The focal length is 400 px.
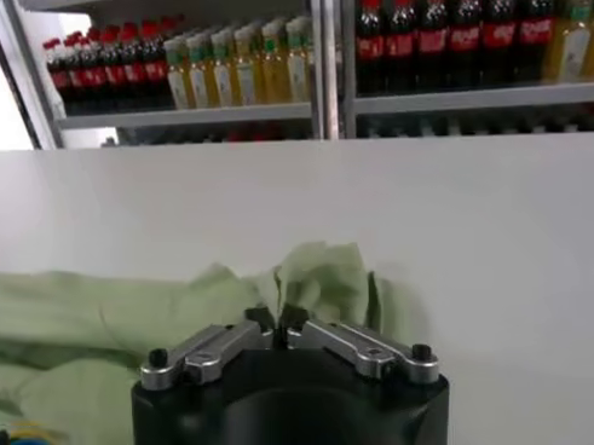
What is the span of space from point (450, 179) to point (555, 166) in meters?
0.112

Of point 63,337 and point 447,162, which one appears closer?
point 63,337

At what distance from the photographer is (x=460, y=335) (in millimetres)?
264

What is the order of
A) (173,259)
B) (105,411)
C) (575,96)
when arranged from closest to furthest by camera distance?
1. (105,411)
2. (173,259)
3. (575,96)

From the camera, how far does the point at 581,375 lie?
0.234 metres

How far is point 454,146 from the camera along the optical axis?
0.526 metres

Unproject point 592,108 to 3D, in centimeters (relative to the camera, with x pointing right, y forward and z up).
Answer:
(77.4, 111.4, 30.0)

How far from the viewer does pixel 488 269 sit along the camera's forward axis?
0.319 metres

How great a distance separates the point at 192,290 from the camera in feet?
0.978

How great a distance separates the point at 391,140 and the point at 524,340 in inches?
14.15

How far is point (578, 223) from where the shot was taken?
0.359 m

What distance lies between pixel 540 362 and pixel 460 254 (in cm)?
10.9

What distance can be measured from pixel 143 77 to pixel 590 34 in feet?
3.680

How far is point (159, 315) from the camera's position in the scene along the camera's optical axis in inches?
11.03

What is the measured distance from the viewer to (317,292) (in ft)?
0.916

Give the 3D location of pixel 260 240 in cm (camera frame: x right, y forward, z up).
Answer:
(-3.5, 38.2, -1.7)

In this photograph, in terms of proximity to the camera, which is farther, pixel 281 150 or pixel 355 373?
pixel 281 150

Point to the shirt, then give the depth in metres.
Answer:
(58, 319), 0.280 metres
